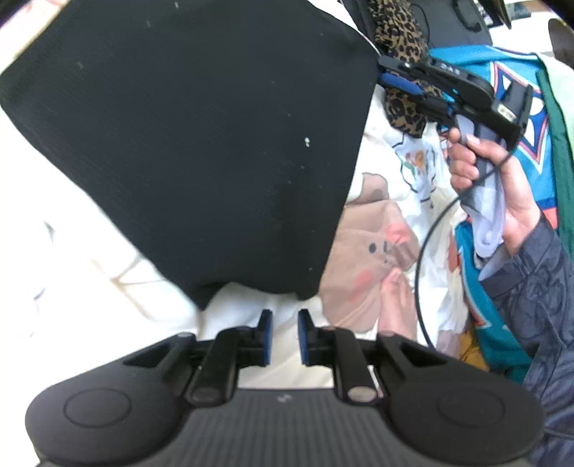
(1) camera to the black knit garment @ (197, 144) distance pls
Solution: 5.4in
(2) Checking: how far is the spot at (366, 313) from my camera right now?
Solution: 9.6in
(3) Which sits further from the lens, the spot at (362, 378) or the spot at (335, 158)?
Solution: the spot at (335, 158)
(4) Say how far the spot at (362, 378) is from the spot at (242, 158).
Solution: 5.3in
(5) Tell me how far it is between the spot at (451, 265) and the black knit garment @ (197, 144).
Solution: 18.3in
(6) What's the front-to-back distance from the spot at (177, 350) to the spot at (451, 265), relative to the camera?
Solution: 13.6in
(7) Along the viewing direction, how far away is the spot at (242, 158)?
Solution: 6.0in
